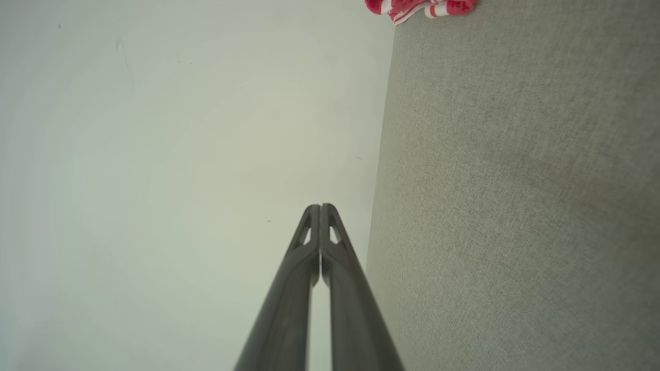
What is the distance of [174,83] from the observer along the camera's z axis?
47.6cm

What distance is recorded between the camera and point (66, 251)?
1.850 feet

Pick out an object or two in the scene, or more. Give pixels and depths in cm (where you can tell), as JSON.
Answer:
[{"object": "bench", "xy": [515, 206], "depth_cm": 15.6}, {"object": "garment", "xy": [421, 6]}, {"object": "wall", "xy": [154, 129], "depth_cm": 50.1}]

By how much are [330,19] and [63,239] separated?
2.493 feet

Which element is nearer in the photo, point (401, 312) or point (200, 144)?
point (401, 312)

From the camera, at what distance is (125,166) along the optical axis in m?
0.519

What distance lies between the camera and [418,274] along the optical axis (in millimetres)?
276

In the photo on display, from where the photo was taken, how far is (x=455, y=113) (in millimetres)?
211

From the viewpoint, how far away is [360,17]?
478 millimetres

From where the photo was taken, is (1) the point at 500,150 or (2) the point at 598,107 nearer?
(2) the point at 598,107

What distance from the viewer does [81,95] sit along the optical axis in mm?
463

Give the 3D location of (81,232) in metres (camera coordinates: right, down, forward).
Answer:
(-0.571, 0.064, 0.552)

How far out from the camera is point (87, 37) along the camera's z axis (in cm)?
43.0

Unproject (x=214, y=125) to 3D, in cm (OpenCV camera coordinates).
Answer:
(-24.0, -16.2, 51.3)

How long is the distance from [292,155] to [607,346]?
20.65 inches

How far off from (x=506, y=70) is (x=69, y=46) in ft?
2.245

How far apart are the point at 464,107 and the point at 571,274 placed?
13.7 centimetres

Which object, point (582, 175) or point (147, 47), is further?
point (147, 47)
